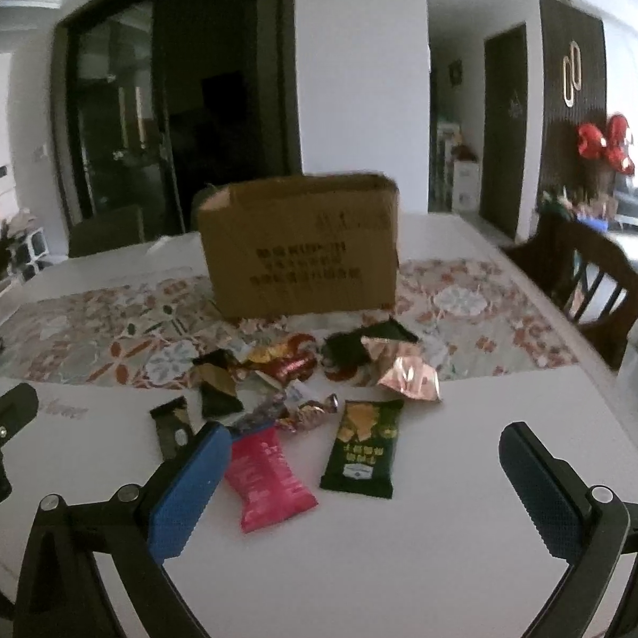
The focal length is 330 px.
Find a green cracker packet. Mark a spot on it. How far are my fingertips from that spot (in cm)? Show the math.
Where the fingertips would meet: pixel (368, 416), depth ≈ 12.9 cm
Green cracker packet: pixel (361, 452), depth ≈ 23.0 cm
Forward = object depth - fingertip depth = 23.0 - 12.9 = 10.1 cm
Right of the fingertips ≈ -0.4 cm
Down from the fingertips ≈ 5.7 cm
Total distance = sqrt(forward^2 + right^2 + down^2) = sqrt(10.1^2 + (-0.4)^2 + 5.7^2) = 11.6 cm
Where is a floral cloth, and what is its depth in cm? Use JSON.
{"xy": [477, 325], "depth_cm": 38.1}
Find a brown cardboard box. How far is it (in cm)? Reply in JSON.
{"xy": [300, 243], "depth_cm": 35.3}
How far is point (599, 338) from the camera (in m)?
0.425
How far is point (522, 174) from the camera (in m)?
2.401
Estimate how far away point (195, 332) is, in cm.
38.6
